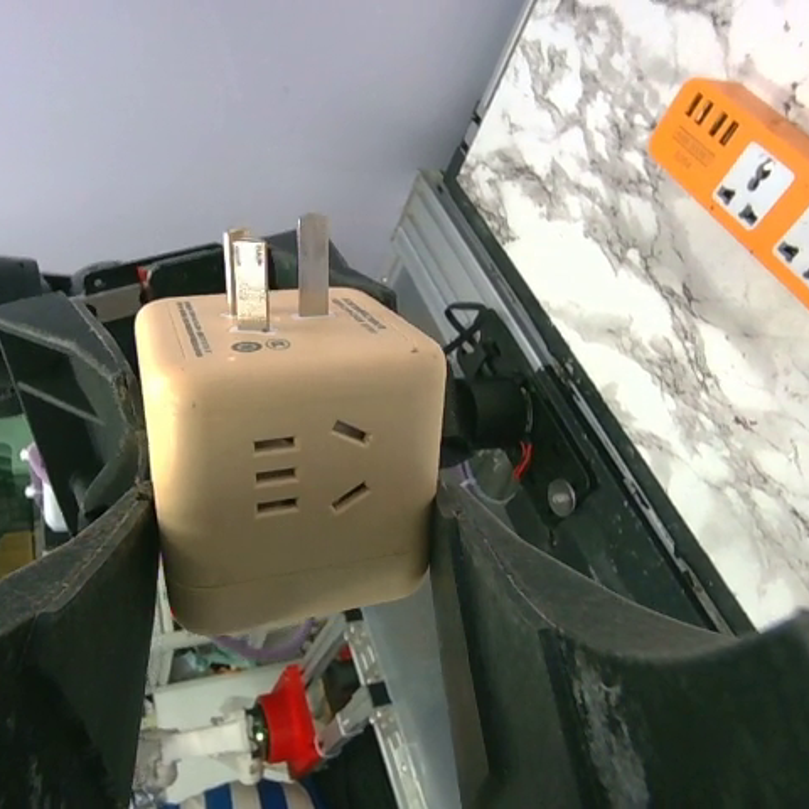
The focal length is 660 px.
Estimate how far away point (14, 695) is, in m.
0.076
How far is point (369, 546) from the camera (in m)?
0.131
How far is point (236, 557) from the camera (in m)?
0.123
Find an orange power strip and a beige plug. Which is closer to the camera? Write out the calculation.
Orange power strip: at (779, 192), depth ≈ 33.2 cm
Beige plug: at (295, 403), depth ≈ 11.4 cm
Depths: 11.4 < 33.2
Closer to the camera: beige plug
